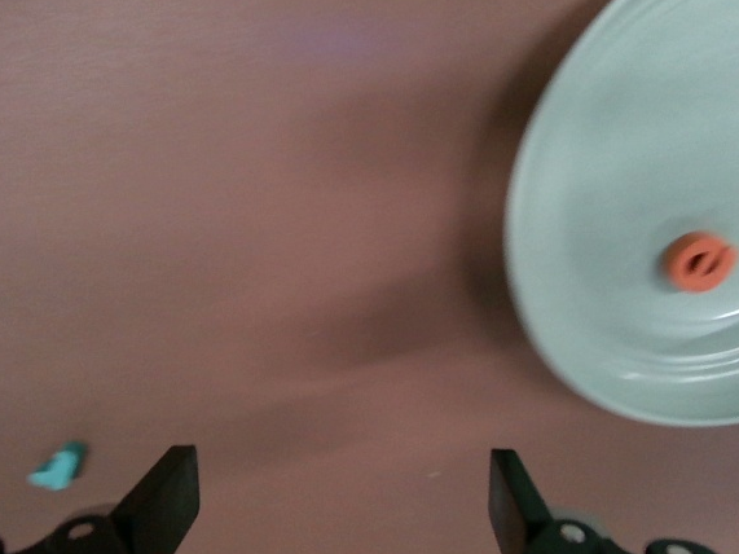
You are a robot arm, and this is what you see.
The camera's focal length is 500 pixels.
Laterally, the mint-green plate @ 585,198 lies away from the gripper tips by 0.093 meters right.
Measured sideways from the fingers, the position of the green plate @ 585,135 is 0.089 meters right.
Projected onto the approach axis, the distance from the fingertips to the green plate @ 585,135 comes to 0.037 meters.
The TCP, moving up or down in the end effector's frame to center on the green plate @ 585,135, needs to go 0.110 meters up.
